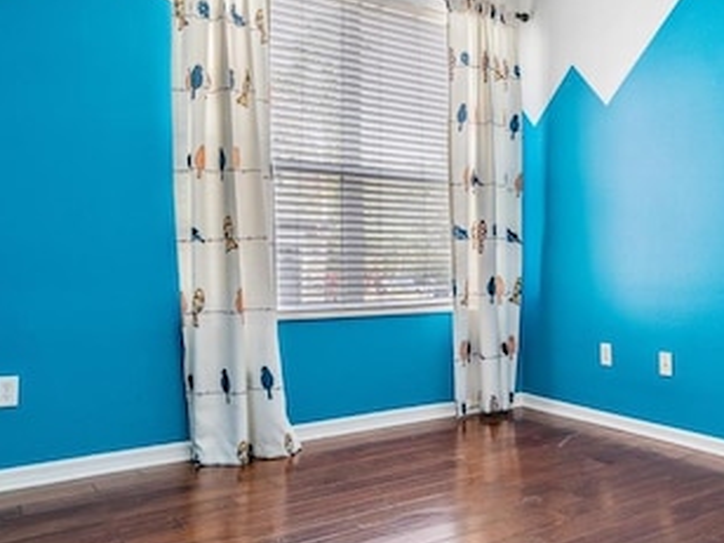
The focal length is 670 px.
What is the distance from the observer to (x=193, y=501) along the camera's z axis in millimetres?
2523

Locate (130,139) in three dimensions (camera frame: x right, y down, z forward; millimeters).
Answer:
(-910, -536, 2995)

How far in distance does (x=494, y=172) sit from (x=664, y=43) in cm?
108

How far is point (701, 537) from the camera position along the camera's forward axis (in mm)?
1862

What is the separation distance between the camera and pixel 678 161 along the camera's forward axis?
289cm

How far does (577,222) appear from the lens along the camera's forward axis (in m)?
3.48

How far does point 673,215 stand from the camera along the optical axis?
2.92 metres

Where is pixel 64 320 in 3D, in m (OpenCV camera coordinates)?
(-1.12, 0.20, 2.87)

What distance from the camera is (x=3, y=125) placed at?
9.18 ft

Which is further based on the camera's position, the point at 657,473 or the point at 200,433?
the point at 200,433

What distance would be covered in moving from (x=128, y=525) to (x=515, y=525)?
1.24 meters

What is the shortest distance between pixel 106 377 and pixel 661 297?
2431mm

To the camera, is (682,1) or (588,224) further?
(588,224)

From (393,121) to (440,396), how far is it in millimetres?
1488

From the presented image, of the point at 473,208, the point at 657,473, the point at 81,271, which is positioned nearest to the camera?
the point at 657,473

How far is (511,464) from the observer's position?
2.72 m

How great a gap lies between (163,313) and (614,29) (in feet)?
8.28

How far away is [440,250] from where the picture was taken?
12.0 ft

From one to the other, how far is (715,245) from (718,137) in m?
0.47

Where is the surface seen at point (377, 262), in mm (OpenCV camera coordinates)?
(105, -46, 3493)

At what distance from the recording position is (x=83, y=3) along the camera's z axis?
9.57 feet

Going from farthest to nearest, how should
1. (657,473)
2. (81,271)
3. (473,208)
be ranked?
1. (473,208)
2. (81,271)
3. (657,473)

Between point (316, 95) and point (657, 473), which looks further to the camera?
point (316, 95)
